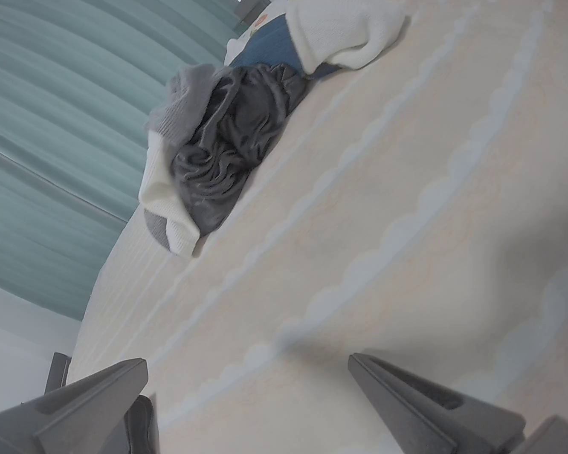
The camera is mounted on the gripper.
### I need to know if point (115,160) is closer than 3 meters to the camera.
Yes.

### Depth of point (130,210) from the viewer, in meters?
Looks like 1.434 meters.

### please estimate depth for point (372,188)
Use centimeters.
Estimated at 14.2 centimeters.

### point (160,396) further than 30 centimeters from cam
No.

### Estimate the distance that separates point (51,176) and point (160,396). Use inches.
The distance is about 71.9 inches.

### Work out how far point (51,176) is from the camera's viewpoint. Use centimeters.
103.0 centimeters, roughly.

